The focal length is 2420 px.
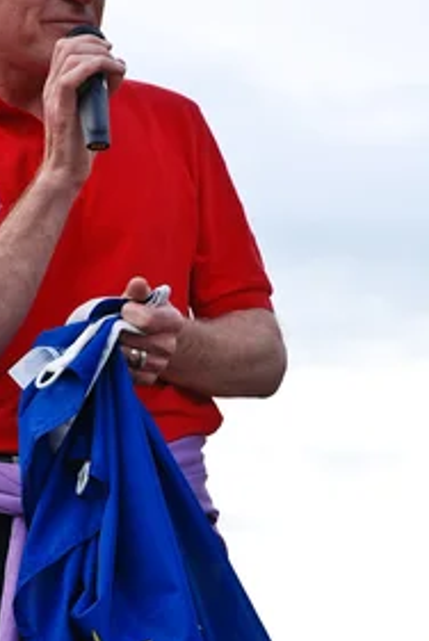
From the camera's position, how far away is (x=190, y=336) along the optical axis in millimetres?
3438

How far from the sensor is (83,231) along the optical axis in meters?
3.52

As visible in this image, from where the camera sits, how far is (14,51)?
3599mm

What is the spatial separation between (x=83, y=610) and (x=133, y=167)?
766 millimetres

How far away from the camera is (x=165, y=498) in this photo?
129 inches

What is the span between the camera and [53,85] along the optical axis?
3322 millimetres

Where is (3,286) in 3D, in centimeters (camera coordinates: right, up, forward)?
(-29, 5, 329)

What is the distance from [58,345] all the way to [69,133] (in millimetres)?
294

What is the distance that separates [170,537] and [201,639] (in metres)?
0.14

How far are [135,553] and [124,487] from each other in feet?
0.30

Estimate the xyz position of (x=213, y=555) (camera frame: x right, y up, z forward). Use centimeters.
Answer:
(0, -32, 329)

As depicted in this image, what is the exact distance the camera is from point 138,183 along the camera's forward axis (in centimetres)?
357

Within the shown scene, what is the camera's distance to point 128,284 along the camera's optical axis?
3.37m

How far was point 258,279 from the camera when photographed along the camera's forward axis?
147 inches

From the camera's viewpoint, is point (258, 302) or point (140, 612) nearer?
point (140, 612)

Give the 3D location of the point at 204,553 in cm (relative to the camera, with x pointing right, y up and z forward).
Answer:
(-1, -32, 330)

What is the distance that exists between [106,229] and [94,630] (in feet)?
2.26

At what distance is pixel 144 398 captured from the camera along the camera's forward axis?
11.4 feet

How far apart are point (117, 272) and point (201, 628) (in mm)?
581
